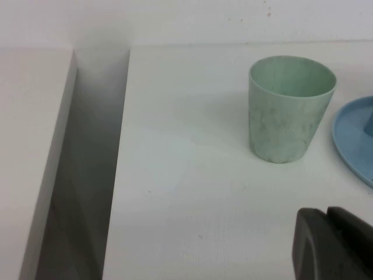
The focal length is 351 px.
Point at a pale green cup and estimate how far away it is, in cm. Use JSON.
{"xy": [289, 106], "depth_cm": 30.8}
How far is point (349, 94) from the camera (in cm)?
48.2
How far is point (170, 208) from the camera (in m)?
0.33
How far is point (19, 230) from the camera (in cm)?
31.3
